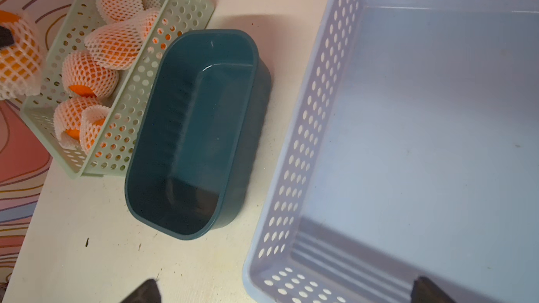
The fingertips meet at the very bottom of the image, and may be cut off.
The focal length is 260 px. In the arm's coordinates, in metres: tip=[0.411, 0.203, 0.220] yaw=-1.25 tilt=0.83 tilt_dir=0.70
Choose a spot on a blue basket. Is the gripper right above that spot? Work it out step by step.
Blue basket: at (475, 163)
Spot straight below the gripper: (361, 250)
Offset right in the picture: about 0.114 m
Offset up in the picture: about 0.079 m
Picture right, in the arm's axes = (cos(yaw), sin(yaw)) = (cos(-1.25), sin(-1.25)) = (0.315, -0.949)
Picture up, in the arm's axes = (-sin(yaw), cos(yaw)) = (0.949, 0.315)
Move = offset right * picture right + offset up * picture up = 0.114 * (0.315, -0.949) + 0.079 * (0.949, 0.315) = (0.111, -0.083) m
New position = tip + move = (0.411, 0.203) + (0.111, -0.083) = (0.522, 0.120) m
Length of the move = sqrt(0.111^2 + (-0.083)^2) = 0.139 m
Lined up (within 0.02 m)? 0.139 >= 0.02, so no
